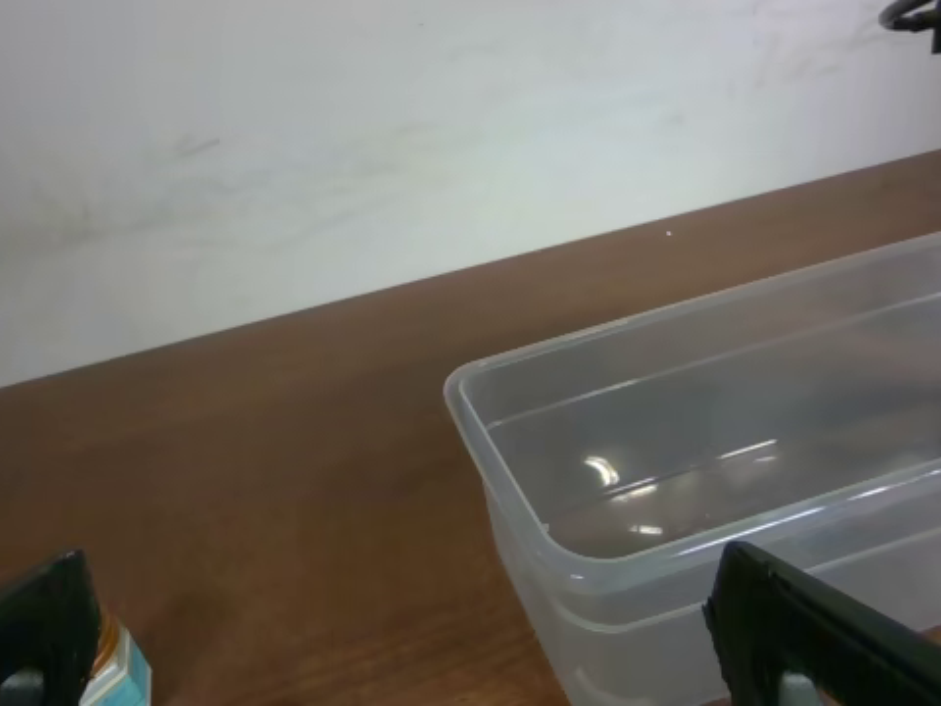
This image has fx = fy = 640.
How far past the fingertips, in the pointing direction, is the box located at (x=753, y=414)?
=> 8.7 inches
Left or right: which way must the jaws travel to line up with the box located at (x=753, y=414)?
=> right
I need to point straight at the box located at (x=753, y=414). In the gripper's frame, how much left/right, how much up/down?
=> right: 7.3 inches / down: 4.2 inches
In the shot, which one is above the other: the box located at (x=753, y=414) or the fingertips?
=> the box located at (x=753, y=414)
